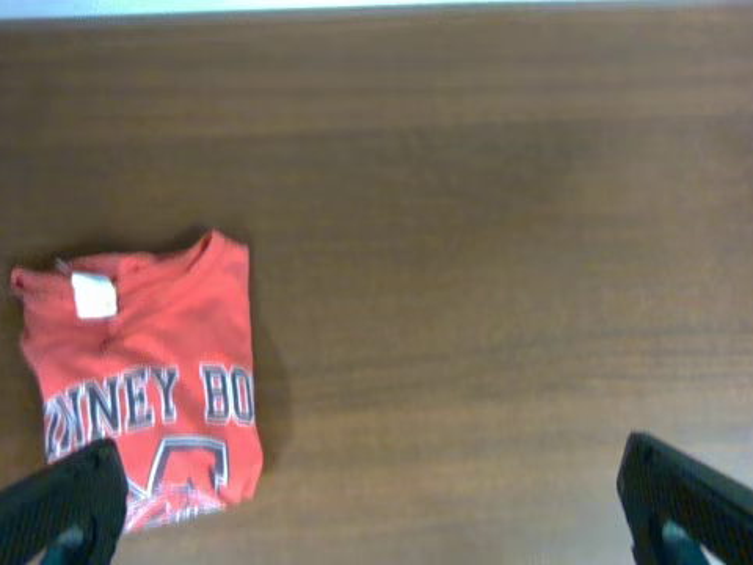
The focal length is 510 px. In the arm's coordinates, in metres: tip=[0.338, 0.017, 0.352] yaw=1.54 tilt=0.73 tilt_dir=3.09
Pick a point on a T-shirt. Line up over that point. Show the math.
T-shirt: pixel (143, 366)
Going straight down, the gripper lands at: (362, 435)
Gap right in the image ≈ -0.173 m
Gap up in the image ≈ 0.050 m
Image right, in the arm's axes = (cos(yaw), sin(yaw)) = (cos(1.54), sin(1.54)) = (0.031, 1.000)
Image up, in the arm's axes = (-sin(yaw), cos(yaw)) = (-1.000, 0.031)
Move = gap right × image right + gap up × image up = -0.173 × (0.031, 1.000) + 0.050 × (-1.000, 0.031) = (-0.055, -0.171) m
New position = tip + move = (0.338, 0.017) + (-0.055, -0.171) = (0.283, -0.154) m
Distance to move = √((-0.055)² + (-0.171)²) = 0.180 m
Already lined up (within 0.02 m)? 0.180 ≥ 0.02, so no
